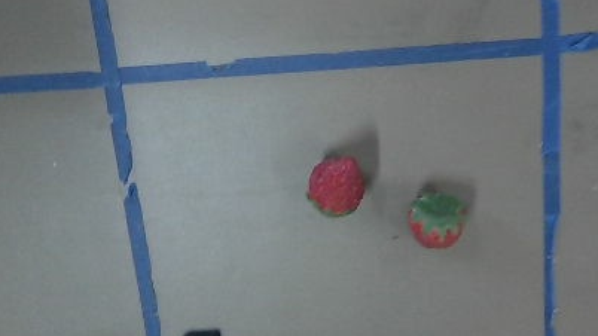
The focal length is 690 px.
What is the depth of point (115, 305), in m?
0.417
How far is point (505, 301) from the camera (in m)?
0.417
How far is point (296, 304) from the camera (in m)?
0.417
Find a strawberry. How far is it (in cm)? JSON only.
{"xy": [336, 182], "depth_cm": 37.0}
